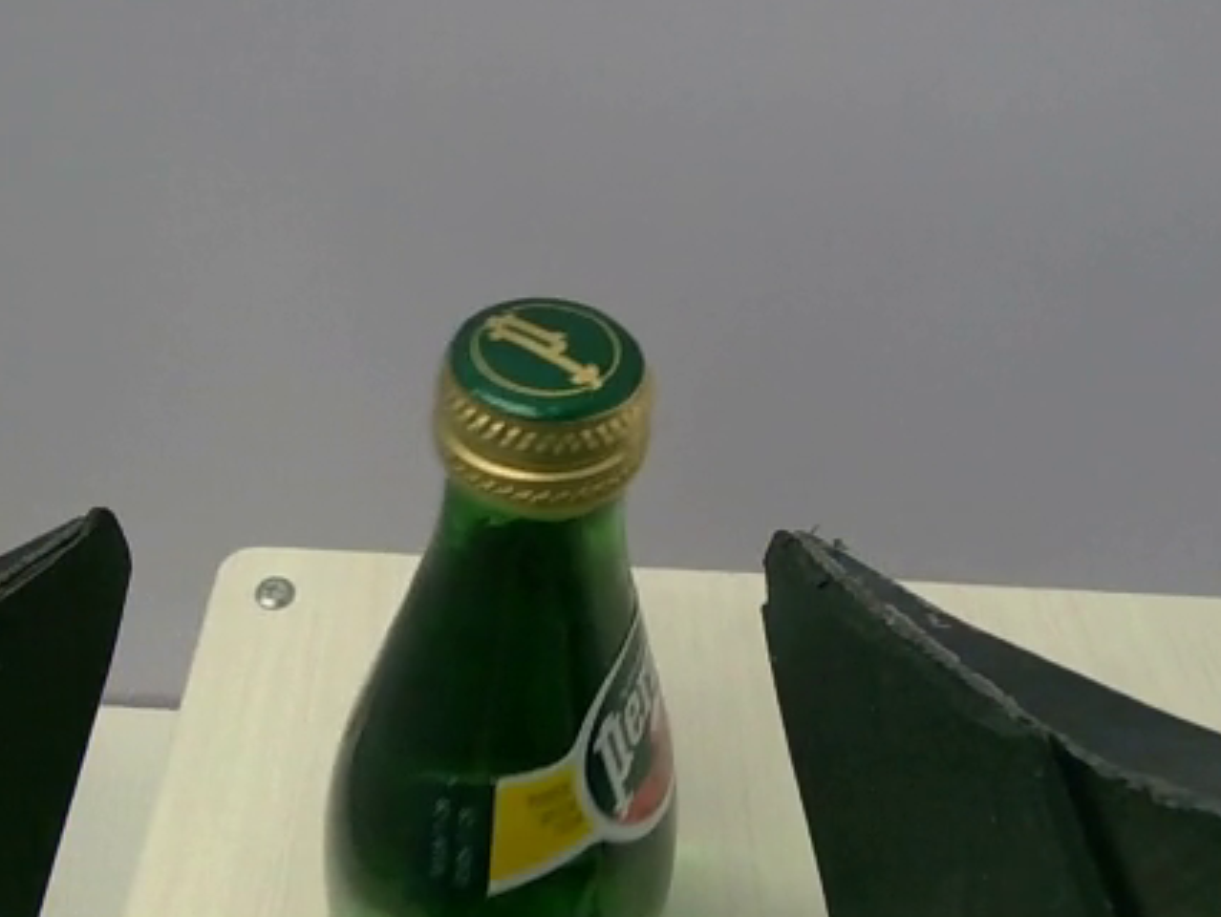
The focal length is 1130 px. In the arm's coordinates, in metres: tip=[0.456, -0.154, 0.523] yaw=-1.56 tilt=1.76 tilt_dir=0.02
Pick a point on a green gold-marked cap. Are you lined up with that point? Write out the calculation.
Green gold-marked cap: pixel (543, 382)
Going straight down, the gripper lands at: (441, 550)
Error right in the picture ≈ 0.011 m
Error up in the picture ≈ 0.005 m
Picture right, in the arm's axes = (cos(yaw), sin(yaw)) = (cos(-1.56), sin(-1.56)) = (0.011, -1.000)
Picture up, in the arm's axes = (-sin(yaw), cos(yaw)) = (1.000, 0.011)
Move = error right · picture right + error up · picture up = 0.011 · (0.011, -1.000) + 0.005 · (1.000, 0.011) = (0.005, -0.011) m
Goal = tip + move = (0.456, -0.154) + (0.005, -0.011) = (0.461, -0.165) m
Distance to move = √(0.005² + (-0.011)²) = 0.012 m
Lined up (within 0.02 m)? 0.012 < 0.02, so yes
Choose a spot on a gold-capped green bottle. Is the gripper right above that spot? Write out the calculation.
Gold-capped green bottle: pixel (500, 832)
Going straight down, the gripper lands at: (441, 550)
Error right in the picture ≈ 0.012 m
Error up in the picture ≈ -0.012 m
Picture right, in the arm's axes = (cos(yaw), sin(yaw)) = (cos(-1.56), sin(-1.56)) = (0.011, -1.000)
Picture up, in the arm's axes = (-sin(yaw), cos(yaw)) = (1.000, 0.011)
Move = error right · picture right + error up · picture up = 0.012 · (0.011, -1.000) + (-0.012) · (1.000, 0.011) = (-0.012, -0.012) m
Goal = tip + move = (0.456, -0.154) + (-0.012, -0.012) = (0.444, -0.166) m
Distance to move = √((-0.012)² + (-0.012)²) = 0.017 m
Lined up (within 0.02 m)? 0.017 < 0.02, so yes
